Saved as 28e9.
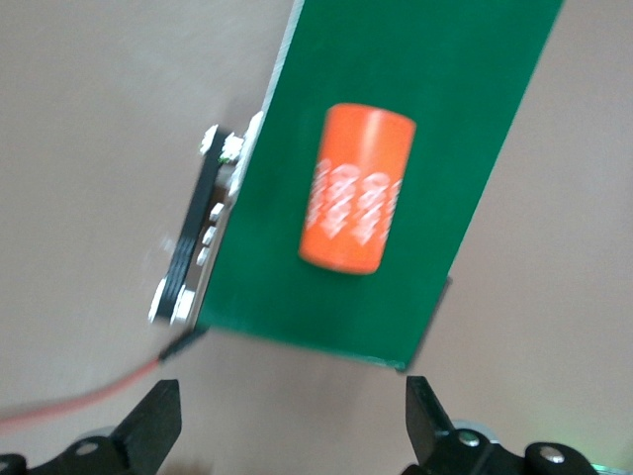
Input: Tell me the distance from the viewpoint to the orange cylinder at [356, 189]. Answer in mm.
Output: around 207 mm
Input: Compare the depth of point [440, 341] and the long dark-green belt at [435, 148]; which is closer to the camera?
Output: the long dark-green belt at [435, 148]
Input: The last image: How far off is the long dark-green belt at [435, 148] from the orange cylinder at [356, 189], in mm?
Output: around 63 mm
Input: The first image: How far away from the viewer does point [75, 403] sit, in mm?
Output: around 302 mm
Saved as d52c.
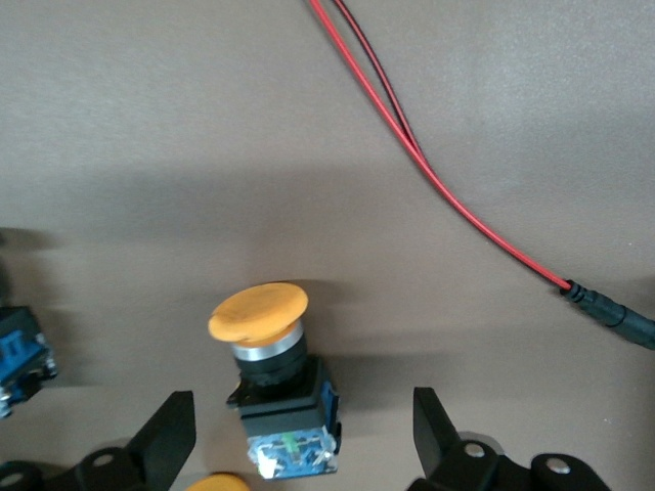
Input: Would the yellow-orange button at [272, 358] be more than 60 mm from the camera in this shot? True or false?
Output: true
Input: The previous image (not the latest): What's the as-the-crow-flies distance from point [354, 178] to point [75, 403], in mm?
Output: around 284 mm
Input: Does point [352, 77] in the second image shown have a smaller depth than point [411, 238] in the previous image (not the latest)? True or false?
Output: true
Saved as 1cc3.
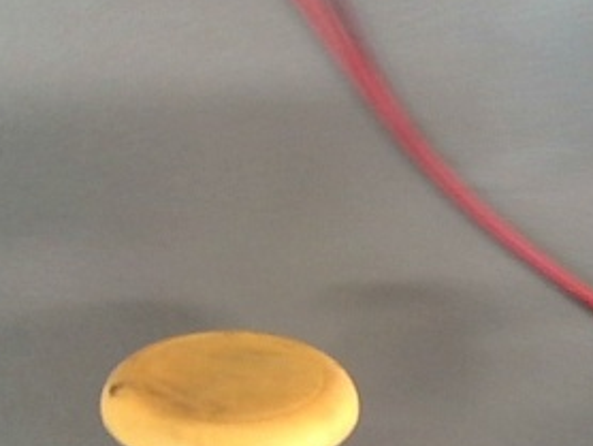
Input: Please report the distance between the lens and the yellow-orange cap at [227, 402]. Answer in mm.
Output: around 120 mm
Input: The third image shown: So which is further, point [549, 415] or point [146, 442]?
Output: point [549, 415]
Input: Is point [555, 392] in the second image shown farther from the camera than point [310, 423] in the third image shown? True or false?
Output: true
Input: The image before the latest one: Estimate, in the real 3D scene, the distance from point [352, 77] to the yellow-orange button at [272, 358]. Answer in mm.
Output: around 107 mm
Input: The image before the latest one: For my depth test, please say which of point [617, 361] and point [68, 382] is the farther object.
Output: point [68, 382]
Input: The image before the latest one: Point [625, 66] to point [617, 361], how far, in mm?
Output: around 117 mm
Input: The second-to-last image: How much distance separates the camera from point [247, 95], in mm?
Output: around 149 mm
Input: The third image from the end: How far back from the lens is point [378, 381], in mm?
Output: around 353 mm
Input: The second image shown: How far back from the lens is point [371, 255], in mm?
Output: around 163 mm
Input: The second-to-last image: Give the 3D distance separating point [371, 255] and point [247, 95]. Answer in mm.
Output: around 79 mm
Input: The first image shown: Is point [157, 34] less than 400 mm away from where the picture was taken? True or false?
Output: true
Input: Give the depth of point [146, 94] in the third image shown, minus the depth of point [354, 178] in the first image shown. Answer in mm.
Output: -33 mm
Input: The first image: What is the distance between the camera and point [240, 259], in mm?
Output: around 230 mm
